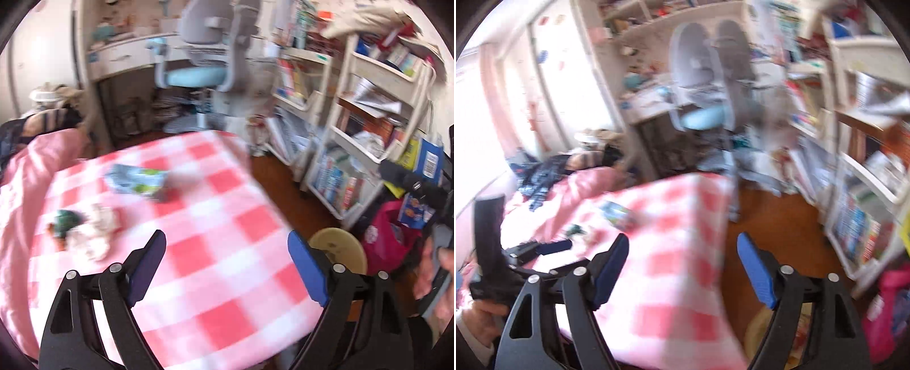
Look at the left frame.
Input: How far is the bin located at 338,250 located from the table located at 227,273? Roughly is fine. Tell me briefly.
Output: About 456 millimetres.
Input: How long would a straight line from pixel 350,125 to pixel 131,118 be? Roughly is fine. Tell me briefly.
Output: Just about 1455 millimetres.
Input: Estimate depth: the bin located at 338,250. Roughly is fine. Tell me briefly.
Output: Depth: 461 millimetres.
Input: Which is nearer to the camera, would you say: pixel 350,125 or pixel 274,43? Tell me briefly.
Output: Pixel 350,125, it seems.
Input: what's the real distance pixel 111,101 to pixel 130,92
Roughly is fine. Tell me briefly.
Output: Roughly 203 millimetres in a straight line.
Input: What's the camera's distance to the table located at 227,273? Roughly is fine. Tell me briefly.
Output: 210 millimetres or so.
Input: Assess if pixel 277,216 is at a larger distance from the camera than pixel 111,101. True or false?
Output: false
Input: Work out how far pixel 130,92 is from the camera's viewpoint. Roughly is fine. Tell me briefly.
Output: Somewhere near 1283 millimetres.
